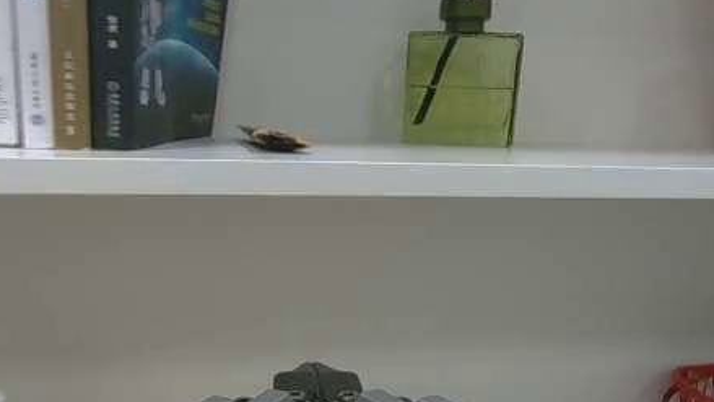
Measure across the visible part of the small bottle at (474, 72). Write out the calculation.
True size ≈ 8.9 cm
Edges: (407, 68), (519, 75)
Apparent size = sqrt((519 - 407)^2 + (75 - 68)^2) = 112 px
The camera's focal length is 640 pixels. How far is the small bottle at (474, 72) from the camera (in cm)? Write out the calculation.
Distance = focal length * true size / apparent size = 640 * 8.9 / 112 = 50.9 cm
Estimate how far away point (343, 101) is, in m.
0.567
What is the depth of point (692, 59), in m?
0.616
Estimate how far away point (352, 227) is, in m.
0.592
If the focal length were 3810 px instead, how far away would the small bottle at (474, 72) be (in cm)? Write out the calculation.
Distance = focal length * true size / apparent size = 3810 * 8.9 / 112 = 302.8 cm
